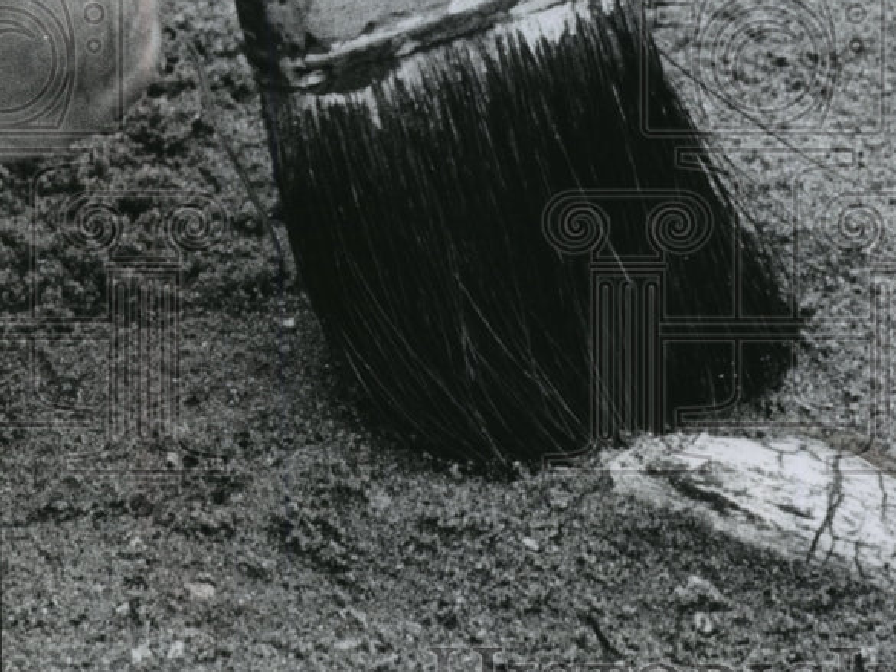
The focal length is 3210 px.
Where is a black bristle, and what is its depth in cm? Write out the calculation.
Location: (493, 259)
Edges: (273, 135), (788, 355)
Span in the image = √((788 - 273)² + (355 - 135)²) = 560 px
Actual span ≈ 7.2 cm
Depth = focal length · actual span / span in the image = 3210 · 7.2 / 560 = 41.3 cm
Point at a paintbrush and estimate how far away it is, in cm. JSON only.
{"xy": [486, 91], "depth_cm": 40.8}
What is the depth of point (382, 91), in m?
0.403
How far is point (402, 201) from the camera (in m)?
0.407
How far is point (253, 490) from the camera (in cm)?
39.8
